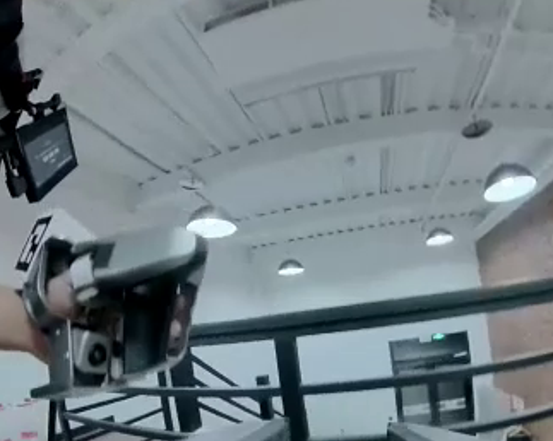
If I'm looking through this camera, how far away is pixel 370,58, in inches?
Approximately 69.8 inches.

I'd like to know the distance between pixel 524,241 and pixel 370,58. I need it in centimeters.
The distance is about 371.1 centimeters.

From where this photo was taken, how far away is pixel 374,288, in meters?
The depth is 4.839 meters.

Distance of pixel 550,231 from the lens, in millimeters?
Estimated at 2395 millimeters.

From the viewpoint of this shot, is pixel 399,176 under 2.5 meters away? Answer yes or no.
no

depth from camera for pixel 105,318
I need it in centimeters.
It's roughly 17.0 centimeters from the lens.

